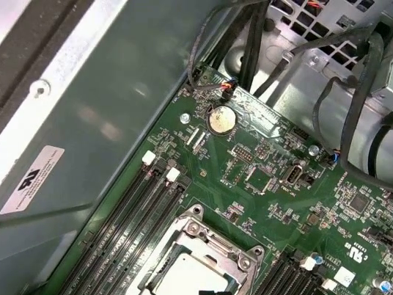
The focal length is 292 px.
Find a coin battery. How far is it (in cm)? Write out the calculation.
Location: (218, 119)
Edge pixels: (207, 120), (236, 120)
Span in pixels = 236 - 207 = 29 px
Actual span ≈ 2.2 cm
Depth = focal length * actual span / span in pixels = 292 * 2.2 / 29 = 22.2 cm
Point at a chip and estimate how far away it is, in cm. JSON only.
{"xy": [184, 283], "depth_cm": 21.0}
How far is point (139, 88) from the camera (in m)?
0.15
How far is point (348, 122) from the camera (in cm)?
16.7
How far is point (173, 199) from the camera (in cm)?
21.5
